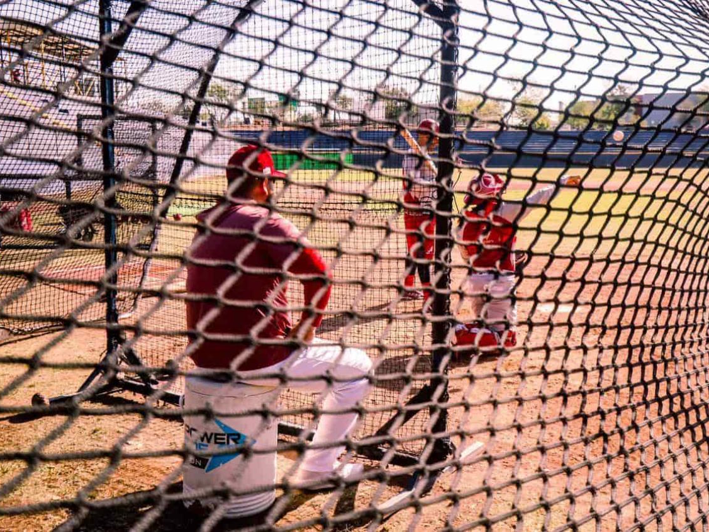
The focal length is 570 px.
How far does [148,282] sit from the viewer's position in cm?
692

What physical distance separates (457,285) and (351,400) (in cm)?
506

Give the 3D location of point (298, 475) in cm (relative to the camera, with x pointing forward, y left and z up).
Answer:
(313, 31, -115)

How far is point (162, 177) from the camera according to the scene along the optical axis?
586 centimetres

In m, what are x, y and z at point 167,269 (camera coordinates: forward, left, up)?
(7.74, 2.53, -0.04)

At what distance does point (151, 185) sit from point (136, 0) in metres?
0.55

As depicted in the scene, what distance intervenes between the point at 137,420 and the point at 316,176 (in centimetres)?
330

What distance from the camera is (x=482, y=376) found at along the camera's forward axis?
202 cm

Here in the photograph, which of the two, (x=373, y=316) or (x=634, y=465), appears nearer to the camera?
(x=373, y=316)

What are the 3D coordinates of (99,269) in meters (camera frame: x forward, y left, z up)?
(7.66, 3.42, -0.04)

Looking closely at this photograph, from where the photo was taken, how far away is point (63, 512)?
2.94 meters

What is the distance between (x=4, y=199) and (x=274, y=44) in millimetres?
9283

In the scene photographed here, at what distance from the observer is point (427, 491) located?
3.13 meters

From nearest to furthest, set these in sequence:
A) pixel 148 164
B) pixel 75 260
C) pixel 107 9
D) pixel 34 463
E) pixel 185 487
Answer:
pixel 34 463, pixel 185 487, pixel 107 9, pixel 148 164, pixel 75 260

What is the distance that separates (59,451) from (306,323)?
258 cm

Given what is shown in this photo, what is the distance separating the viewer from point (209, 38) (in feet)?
14.5

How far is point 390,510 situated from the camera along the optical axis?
5.58 feet

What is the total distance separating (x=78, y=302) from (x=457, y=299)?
4.60 metres

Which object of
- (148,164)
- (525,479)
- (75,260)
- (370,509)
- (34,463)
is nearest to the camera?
(34,463)

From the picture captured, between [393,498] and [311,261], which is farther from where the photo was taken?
[393,498]

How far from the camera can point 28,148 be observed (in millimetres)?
5996

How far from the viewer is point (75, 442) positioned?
3.65 m

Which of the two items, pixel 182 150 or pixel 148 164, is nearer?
pixel 182 150
